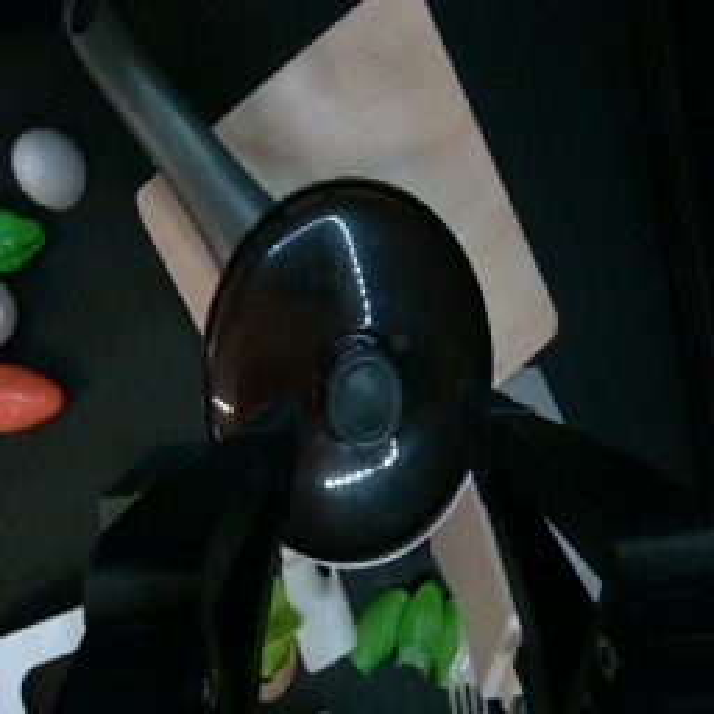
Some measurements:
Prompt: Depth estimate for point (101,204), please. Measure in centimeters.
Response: 30.2

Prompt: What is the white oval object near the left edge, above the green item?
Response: An egg, possibly a toy one

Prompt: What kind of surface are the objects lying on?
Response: A dark, black surface

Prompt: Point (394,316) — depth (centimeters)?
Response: 15.7

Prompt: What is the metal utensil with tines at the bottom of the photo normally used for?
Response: Eating or picking up food

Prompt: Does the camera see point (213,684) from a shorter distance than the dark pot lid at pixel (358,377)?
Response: yep

